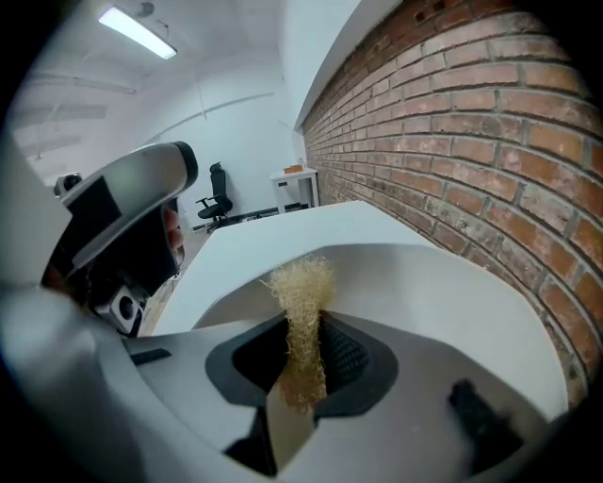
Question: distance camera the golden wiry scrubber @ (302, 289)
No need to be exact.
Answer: 10 centimeters

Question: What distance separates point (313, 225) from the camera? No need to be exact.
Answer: 42 centimeters

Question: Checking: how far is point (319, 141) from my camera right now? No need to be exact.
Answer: 129 centimeters

